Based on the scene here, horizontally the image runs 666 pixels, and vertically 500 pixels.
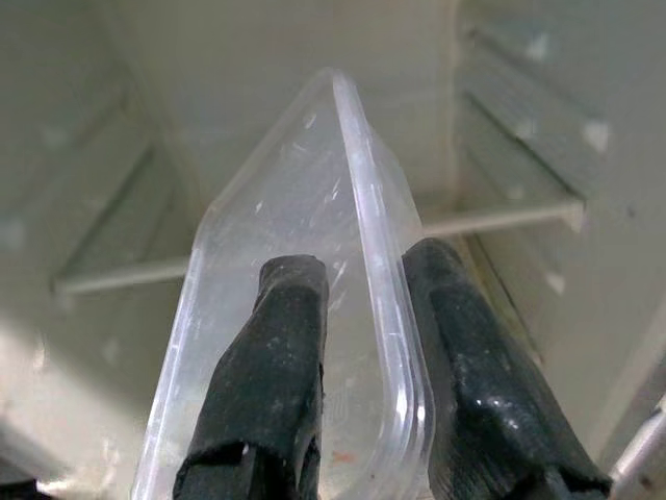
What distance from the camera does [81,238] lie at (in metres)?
0.331

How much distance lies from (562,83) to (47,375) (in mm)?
392

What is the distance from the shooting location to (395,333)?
76 millimetres

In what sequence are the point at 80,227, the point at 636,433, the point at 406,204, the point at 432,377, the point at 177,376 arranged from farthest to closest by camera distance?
the point at 80,227 > the point at 636,433 > the point at 177,376 > the point at 406,204 > the point at 432,377

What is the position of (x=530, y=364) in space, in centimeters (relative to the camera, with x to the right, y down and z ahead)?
(2.9, 1.7, 6.2)

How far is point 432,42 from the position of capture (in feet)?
1.358

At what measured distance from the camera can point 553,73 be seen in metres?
0.273

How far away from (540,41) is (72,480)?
45.0cm

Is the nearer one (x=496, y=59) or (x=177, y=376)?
(x=177, y=376)

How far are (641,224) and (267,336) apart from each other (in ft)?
0.744

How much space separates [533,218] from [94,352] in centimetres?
34.4

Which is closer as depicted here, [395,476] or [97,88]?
[395,476]

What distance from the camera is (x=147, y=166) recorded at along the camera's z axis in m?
0.437

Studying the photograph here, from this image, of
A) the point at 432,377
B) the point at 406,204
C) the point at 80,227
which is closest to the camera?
the point at 432,377

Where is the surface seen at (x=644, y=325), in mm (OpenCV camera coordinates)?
(167, 41, 222)

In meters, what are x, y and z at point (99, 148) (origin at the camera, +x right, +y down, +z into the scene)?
(-0.210, -0.089, 0.374)

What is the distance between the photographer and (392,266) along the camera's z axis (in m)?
0.088

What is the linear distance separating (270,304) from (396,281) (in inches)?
1.08

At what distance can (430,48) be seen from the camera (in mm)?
417

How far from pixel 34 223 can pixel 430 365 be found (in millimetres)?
316

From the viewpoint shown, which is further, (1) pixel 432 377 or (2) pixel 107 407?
(2) pixel 107 407

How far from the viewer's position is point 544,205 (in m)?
0.274

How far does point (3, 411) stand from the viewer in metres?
0.250
